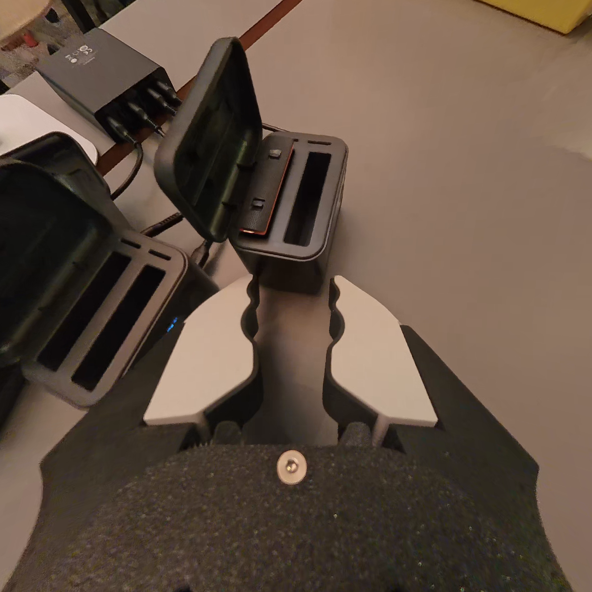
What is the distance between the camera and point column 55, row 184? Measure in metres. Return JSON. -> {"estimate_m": 0.099}
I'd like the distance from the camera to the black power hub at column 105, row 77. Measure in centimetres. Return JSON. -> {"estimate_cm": 20.1}
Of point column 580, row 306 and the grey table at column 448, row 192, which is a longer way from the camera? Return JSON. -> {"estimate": "grey table at column 448, row 192"}
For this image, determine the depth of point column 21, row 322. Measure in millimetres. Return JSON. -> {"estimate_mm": 108}
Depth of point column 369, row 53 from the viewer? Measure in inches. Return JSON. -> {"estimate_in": 8.9}
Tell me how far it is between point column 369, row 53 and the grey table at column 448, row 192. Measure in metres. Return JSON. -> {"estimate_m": 0.163}
